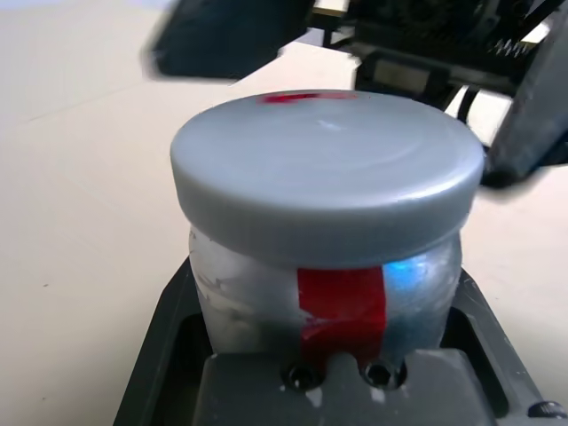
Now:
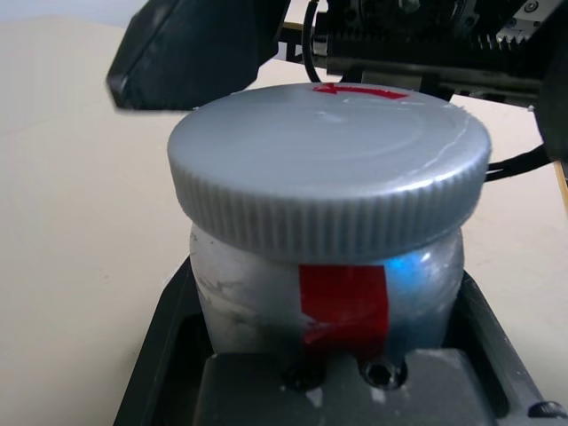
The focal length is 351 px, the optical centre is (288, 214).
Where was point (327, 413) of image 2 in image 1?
on the gripper
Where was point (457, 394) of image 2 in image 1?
on the gripper
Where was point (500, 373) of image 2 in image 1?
on the gripper
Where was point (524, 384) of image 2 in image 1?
on the gripper
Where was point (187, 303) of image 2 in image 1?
on the gripper
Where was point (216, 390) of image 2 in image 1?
on the gripper
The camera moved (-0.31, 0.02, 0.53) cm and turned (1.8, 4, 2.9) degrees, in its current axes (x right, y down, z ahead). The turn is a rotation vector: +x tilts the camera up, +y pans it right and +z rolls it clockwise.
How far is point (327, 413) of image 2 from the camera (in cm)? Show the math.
In image 1: it moves with the camera, so can't triangulate
Depth ≈ 5.3 cm
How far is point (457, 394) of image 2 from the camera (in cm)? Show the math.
In image 1: it moves with the camera, so can't triangulate
Depth ≈ 5.5 cm
